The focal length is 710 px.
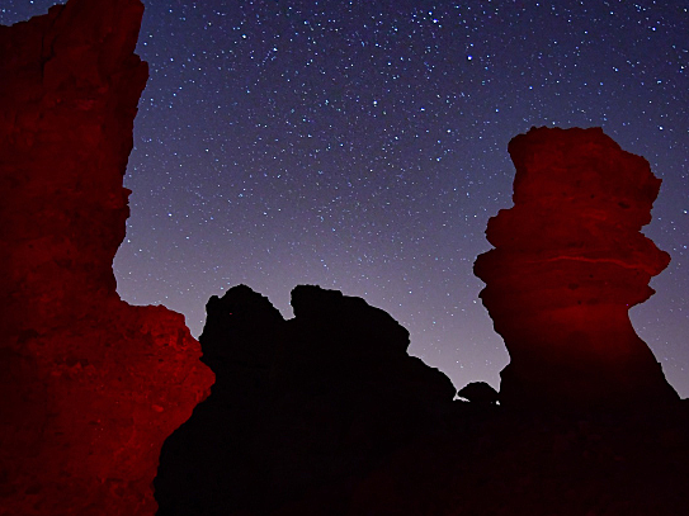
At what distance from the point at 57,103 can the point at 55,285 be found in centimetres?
166

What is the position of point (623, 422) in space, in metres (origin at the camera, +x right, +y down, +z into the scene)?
(5.12, 3.02, 12.96)

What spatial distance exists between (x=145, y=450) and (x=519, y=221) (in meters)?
13.2

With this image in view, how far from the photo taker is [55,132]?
636cm

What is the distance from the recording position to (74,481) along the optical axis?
19.4 ft

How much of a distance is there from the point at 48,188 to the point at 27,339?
52.2 inches

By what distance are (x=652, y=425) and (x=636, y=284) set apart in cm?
554

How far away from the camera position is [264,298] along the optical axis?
2780cm

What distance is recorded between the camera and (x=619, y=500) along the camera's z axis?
10.3 meters

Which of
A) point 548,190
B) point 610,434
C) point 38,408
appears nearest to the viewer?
point 38,408

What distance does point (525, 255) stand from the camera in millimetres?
17489

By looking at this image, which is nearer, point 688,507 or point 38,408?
point 38,408

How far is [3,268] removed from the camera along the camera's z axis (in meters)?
5.94

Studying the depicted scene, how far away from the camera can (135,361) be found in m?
6.45

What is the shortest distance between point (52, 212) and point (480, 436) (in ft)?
32.7

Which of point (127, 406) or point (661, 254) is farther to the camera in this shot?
point (661, 254)

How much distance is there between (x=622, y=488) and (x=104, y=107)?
29.4 ft

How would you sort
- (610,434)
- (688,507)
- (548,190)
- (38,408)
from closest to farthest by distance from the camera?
(38,408) → (688,507) → (610,434) → (548,190)

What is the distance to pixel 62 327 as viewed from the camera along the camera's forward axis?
20.0 ft

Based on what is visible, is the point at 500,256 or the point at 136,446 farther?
the point at 500,256

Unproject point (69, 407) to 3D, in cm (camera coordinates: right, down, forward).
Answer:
(-226, 123, 593)

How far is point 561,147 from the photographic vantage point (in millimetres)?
17811

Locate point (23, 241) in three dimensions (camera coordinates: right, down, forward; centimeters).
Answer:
(-268, -14, 603)
